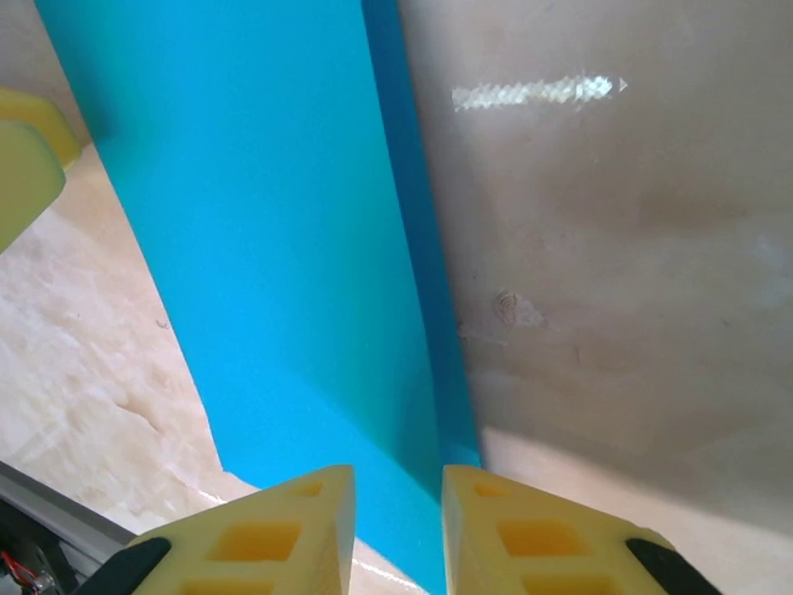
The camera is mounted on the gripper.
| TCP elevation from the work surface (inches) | 0.9 |
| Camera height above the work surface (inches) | 3.2 |
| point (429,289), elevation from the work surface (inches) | 0.0 |
